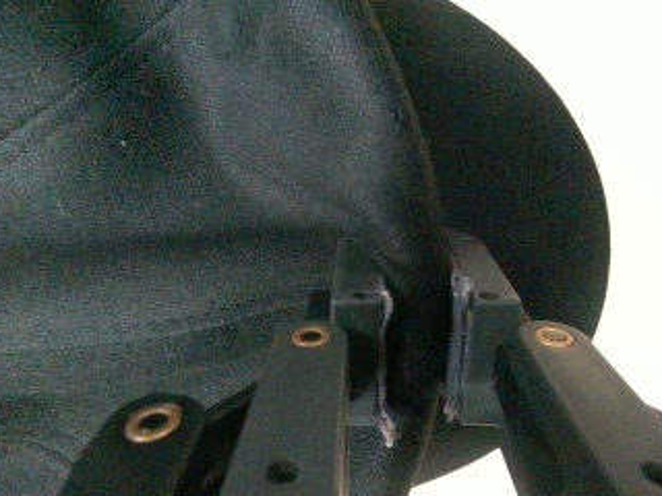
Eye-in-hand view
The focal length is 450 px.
I want the depth gap: how far behind the stiff brim located at (532,195) is the point at (644,271)? Use a full sentence. Behind the stiff brim located at (532,195), at a greater camera distance, sits the point at (644,271), by 115 mm.
Estimate the camera's range to the point at (1,271). Use a full sentence. From the viewpoint of this photo, the point at (1,271) is 153 mm away.
Give me the depth of the point at (654,321). Use a full sentence. The point at (654,321) appears at a camera distance of 239 mm.
Guess how far the point at (102,218) is from the lens. Use a full sentence. The estimated depth of the point at (102,218) from the camera is 145 mm.
I want to know how far the dark fabric located at (131,187) is from the camera. Use a full sentence. From the viewpoint of this photo, the dark fabric located at (131,187) is 142 mm away.
How far from the camera would you say the point at (98,286) is? Use a full sentence. From the viewpoint of this photo, the point at (98,286) is 153 mm away.
If you stretched a string from the dark fabric located at (131,187) straight to the stiff brim located at (532,195), how long would it be? Use a full sentence. The distance separating the dark fabric located at (131,187) and the stiff brim located at (532,195) is roughly 120 mm.
How far does the point at (489,81) lie from the point of view of this shot? Use a full sentence. The camera sees the point at (489,81) at a depth of 116 mm.
